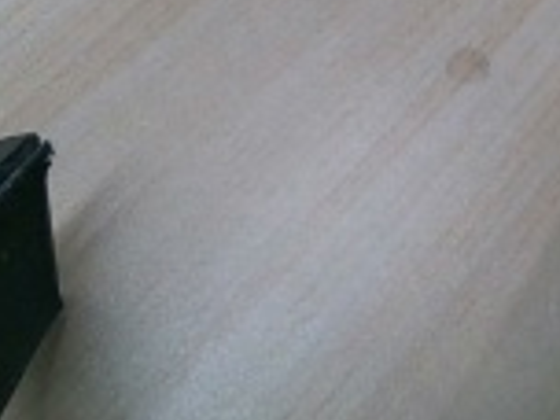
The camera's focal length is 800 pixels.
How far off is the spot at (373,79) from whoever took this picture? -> 11.5 cm
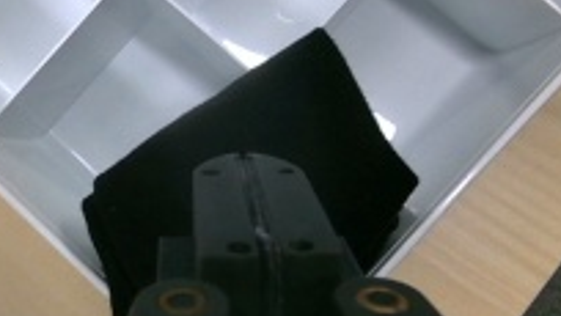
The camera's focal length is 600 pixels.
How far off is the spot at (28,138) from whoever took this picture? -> 22.6 cm
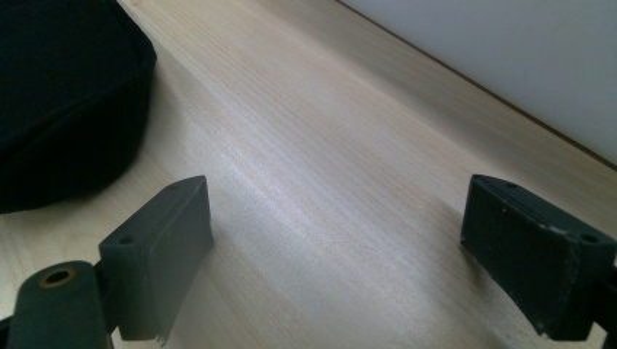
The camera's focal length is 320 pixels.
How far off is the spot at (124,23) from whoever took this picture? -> 14.7 cm
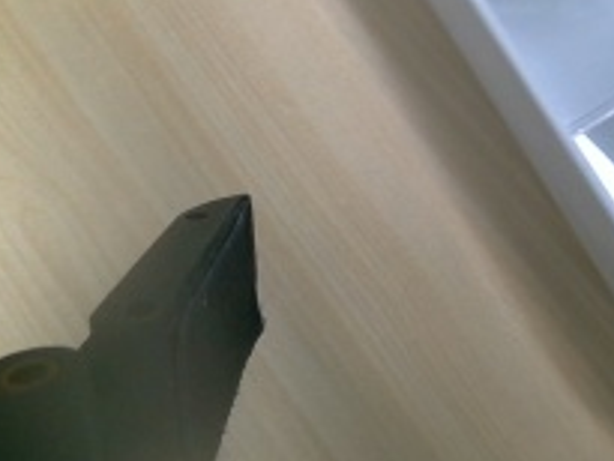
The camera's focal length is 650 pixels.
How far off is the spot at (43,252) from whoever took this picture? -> 22.7 cm
